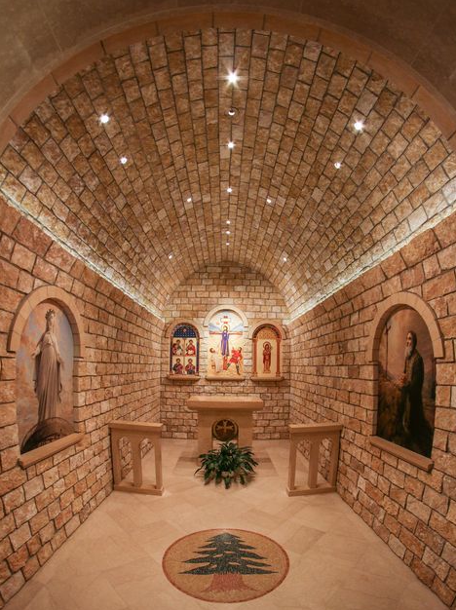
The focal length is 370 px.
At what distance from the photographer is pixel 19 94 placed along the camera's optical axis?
2254 millimetres

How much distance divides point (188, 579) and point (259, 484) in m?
3.46

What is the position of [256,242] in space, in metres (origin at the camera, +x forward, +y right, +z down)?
(10.42, 0.80, -1.75)

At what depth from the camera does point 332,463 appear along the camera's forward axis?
6925 millimetres

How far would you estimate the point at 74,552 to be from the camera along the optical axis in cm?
457

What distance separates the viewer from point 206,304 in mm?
12885

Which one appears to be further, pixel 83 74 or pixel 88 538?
pixel 88 538

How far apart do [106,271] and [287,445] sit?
7801mm

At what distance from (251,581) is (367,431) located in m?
2.73

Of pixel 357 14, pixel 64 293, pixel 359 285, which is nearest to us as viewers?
pixel 357 14

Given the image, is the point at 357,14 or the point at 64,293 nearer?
the point at 357,14

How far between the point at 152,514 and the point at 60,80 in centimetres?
582

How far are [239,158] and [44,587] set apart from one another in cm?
663

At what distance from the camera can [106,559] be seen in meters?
4.45

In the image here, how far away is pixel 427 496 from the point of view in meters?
4.04

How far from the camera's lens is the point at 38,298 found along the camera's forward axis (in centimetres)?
437

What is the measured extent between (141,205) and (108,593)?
571 cm

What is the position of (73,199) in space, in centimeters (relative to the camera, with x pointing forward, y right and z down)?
(503, -208, -142)

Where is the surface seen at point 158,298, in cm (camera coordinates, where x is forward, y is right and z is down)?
(1133, -211, -19)

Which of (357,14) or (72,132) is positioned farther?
(72,132)

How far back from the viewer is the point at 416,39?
2.24 m

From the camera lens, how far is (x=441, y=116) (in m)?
2.50

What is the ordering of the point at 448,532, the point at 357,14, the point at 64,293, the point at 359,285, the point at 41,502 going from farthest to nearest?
1. the point at 359,285
2. the point at 64,293
3. the point at 41,502
4. the point at 448,532
5. the point at 357,14
